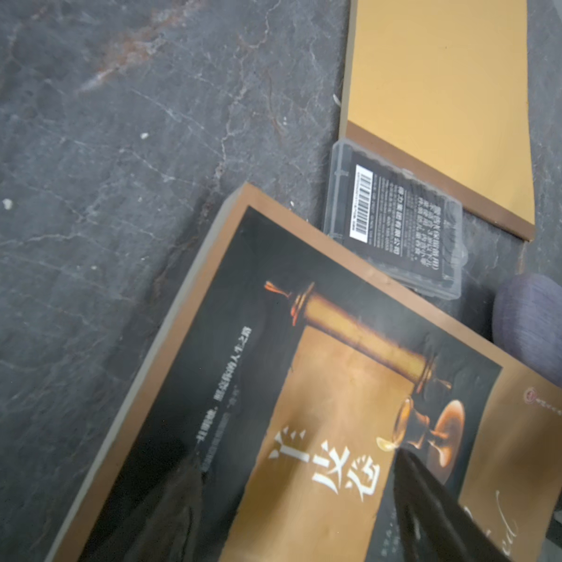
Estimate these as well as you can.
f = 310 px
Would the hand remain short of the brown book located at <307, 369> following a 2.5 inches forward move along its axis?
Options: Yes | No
No
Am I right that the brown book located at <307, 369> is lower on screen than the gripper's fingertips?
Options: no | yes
no
